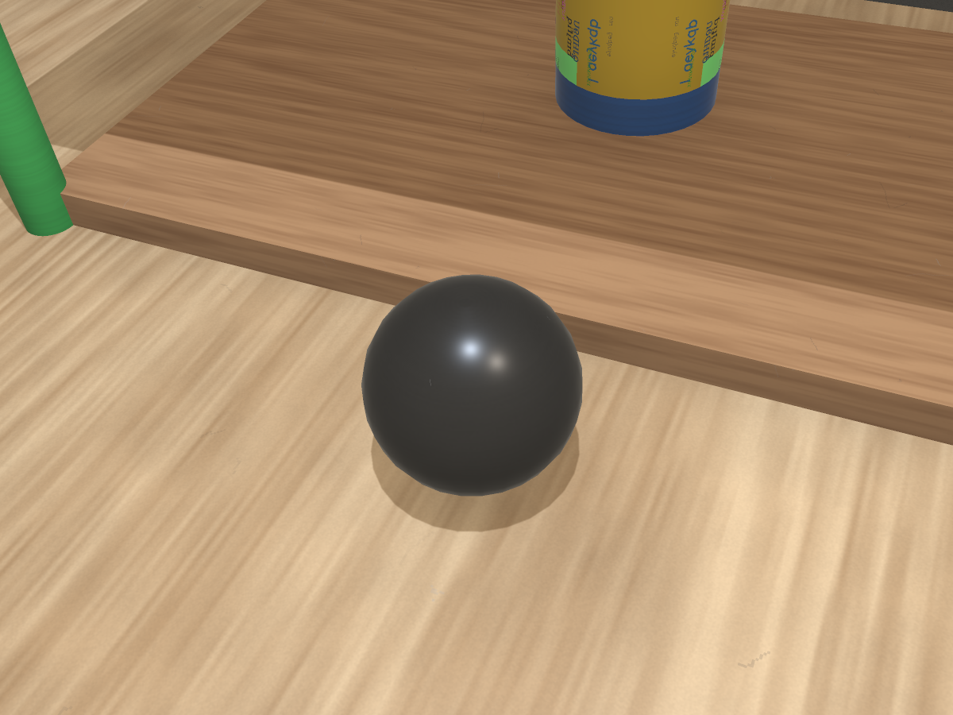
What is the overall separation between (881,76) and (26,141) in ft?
1.031

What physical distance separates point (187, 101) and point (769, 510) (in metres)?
0.275

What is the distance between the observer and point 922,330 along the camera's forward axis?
277mm

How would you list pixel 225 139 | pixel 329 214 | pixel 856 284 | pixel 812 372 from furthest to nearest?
pixel 225 139
pixel 329 214
pixel 856 284
pixel 812 372

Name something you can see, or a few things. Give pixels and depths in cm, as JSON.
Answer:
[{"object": "ball", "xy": [472, 385], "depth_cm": 22.2}]

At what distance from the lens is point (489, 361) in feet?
0.731

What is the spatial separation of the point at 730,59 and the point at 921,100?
0.242 ft

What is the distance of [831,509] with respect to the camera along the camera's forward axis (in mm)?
252

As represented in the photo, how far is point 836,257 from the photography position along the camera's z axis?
0.301 m

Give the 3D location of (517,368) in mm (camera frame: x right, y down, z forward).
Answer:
(9, 2, 224)

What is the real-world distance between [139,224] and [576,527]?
0.631 ft

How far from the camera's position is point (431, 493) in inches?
10.30

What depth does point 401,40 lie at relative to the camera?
1.363 ft

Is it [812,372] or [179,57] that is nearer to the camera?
[812,372]

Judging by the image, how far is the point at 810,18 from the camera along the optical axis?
41.1 centimetres

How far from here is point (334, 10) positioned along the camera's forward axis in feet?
1.438

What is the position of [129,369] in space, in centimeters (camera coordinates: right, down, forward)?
(-10.8, 0.4, 30.1)

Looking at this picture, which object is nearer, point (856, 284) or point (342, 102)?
point (856, 284)
